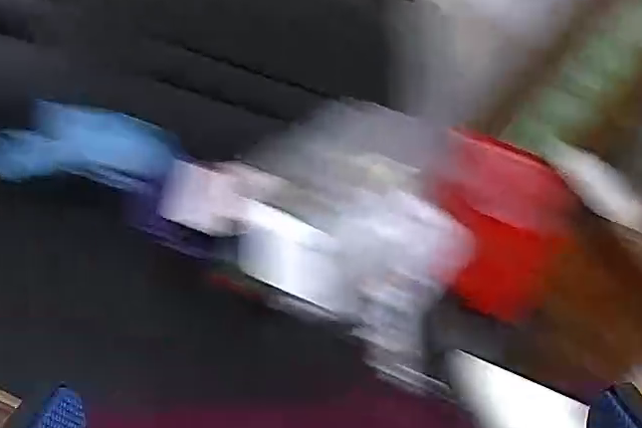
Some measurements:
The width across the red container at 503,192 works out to 21.5 cm.
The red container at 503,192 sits 121.7 cm from the camera.
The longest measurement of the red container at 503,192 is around 34.5 cm.
